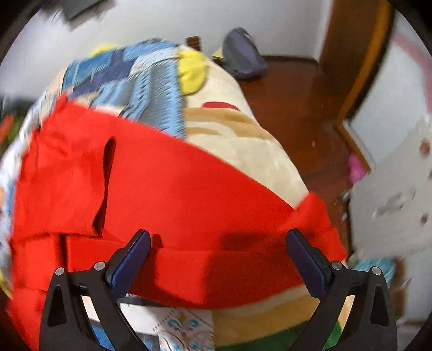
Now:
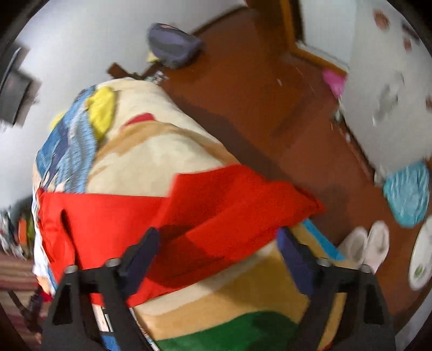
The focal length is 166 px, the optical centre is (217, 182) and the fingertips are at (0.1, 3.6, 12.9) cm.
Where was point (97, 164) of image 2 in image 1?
[198, 122]
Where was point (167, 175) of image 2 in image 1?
[286, 185]
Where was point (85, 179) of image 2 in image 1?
[179, 126]
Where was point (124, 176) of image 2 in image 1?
[246, 159]
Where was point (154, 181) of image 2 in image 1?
[275, 183]
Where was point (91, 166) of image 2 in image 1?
[183, 117]
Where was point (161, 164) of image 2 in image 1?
[280, 172]
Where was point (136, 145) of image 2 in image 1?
[254, 136]
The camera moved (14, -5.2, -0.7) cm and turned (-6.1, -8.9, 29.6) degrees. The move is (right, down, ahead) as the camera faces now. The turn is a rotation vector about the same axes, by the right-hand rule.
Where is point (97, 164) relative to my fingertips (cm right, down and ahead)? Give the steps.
Match in image 1: (198, 122)
Lens distortion: too large to triangulate
Depth ≈ 19.2 cm
Right of the camera ≈ -17.3 cm
Down from the camera ≈ -2.5 cm
From the fingertips = (right, down, depth) - fingertips = (-17.3, -2.5, 19.2) - (0.1, 3.6, 12.9) = (-17.4, -6.1, 6.3) cm
Between the fingers? no
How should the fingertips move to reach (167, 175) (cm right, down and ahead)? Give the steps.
Match in image 1: (286, 185)
Lens distortion: small
Corrected for the turn = (286, 185) rotated by (6.1, 8.9, -29.6) degrees = (306, 123)
Shift in x = 306 - 167 = 139 px
Pixels from centre = 306 - 217 = 89 px
Depth = (focal length · move right - pixels from centre · move ahead) / shift = (166 · 14 - 89 · (-0.7)) / 139 = (2324 - (-62.3)) / 139 = 2386.3 / 139 = 17.2 cm
Right of the camera ≈ -5.3 cm
Down from the camera ≈ -0.8 cm
From the fingertips = (right, down, depth) - fingertips = (-5.3, -0.8, 17.2) - (0.1, 3.6, 12.9) = (-5.4, -4.4, 4.3) cm
Between the fingers? no
